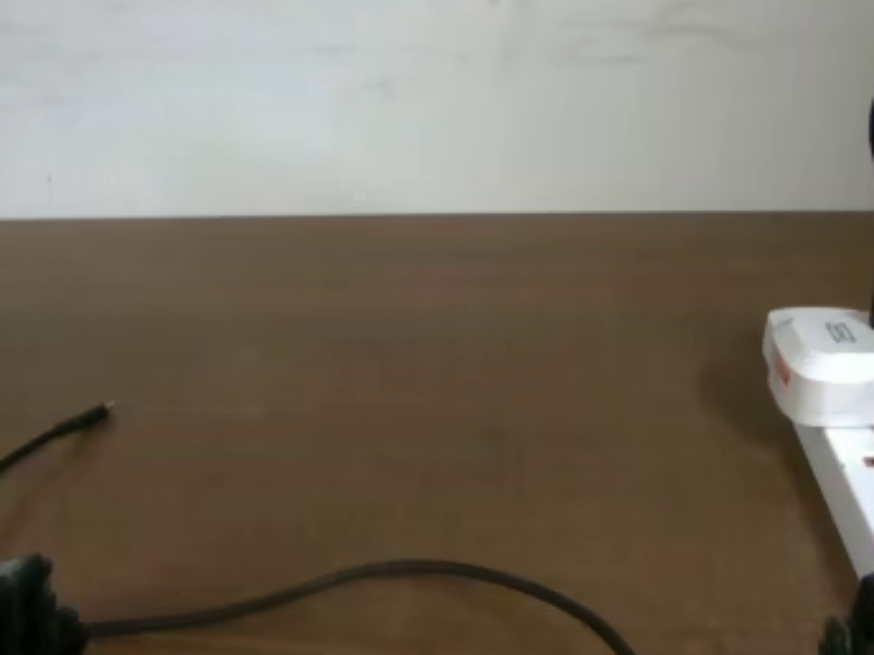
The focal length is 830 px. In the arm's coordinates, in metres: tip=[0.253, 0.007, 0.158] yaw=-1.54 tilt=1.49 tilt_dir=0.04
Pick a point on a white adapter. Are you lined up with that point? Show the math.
White adapter: at (860, 359)
Going straight down, the gripper lands: below the image
Gap right in the image ≈ 0.159 m
Gap up in the image ≈ 0.224 m
Image right, in the arm's axes = (cos(yaw), sin(yaw)) = (cos(-1.54), sin(-1.54)) = (0.031, -1.000)
Image up, in the arm's axes = (-sin(yaw), cos(yaw)) = (1.000, 0.031)
Move = gap right × image right + gap up × image up = 0.159 × (0.031, -1.000) + 0.224 × (1.000, 0.031) = (0.229, -0.152) m
Target = tip + move = (0.253, 0.007) + (0.229, -0.152) = (0.482, -0.145) m
Length of the move = √(0.229² + (-0.152)²) = 0.275 m
Lined up (within 0.02 m)? 0.275 ≥ 0.02, so no
